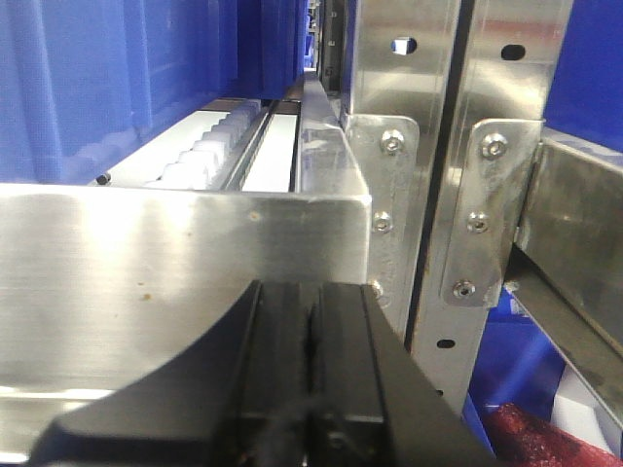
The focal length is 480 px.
What's the depth of the point at x=598, y=261 in this frame? approx. 0.241 metres
Which sits in front relative to the camera, the point at x=367, y=92 or the point at x=260, y=333? the point at x=260, y=333
Along the optical axis, what's the offset from the point at x=59, y=192 to the point at x=583, y=217? approx. 0.103 metres
Depth-wise, the point at x=451, y=348 or the point at x=160, y=322: which comes first? the point at x=160, y=322
In the actual world, the point at x=260, y=333 is how far from the point at x=367, y=92? approx. 0.193 metres
Quick check: how far is the point at x=451, y=348 from the point at x=160, y=322? approx. 0.248 metres
